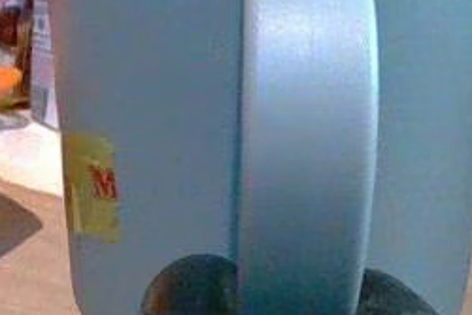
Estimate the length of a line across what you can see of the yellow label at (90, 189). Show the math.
Actual size ≈ 1.7 cm
Endpoints: (87, 135), (94, 236)
Apparent size = √((94 − 87)² + (236 − 135)²) = 101 px
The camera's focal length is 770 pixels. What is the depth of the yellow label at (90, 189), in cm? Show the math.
Depth = focal length × actual size ÷ apparent size = 770 × 1.7 ÷ 101 = 13.0 cm
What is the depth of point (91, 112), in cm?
12.0
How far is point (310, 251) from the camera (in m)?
0.08
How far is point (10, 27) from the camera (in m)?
0.53
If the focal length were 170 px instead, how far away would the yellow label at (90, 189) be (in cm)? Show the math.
Depth = focal length × actual size ÷ apparent size = 170 × 1.7 ÷ 101 = 2.9 cm
